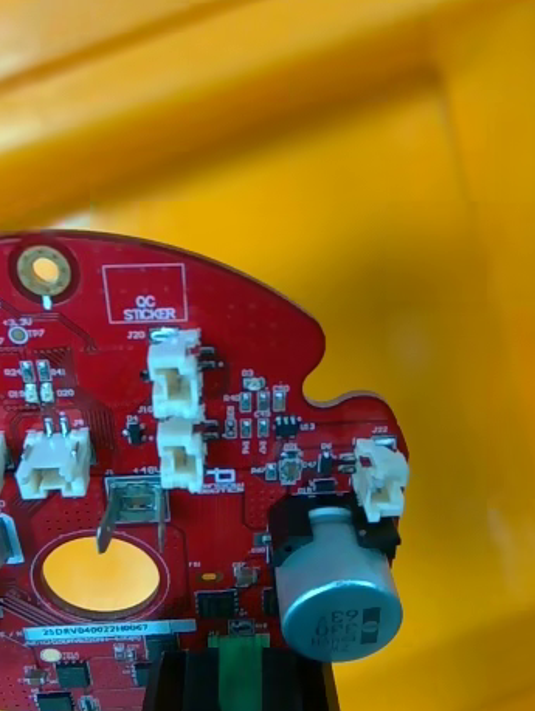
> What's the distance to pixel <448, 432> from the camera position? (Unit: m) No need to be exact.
About 0.24 m
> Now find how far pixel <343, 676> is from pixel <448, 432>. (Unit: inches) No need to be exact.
About 5 in
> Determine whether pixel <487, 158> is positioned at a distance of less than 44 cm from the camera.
Yes
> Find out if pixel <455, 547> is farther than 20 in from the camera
No
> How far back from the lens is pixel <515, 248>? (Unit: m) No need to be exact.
About 0.21 m
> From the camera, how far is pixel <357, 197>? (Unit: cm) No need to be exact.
About 21 cm
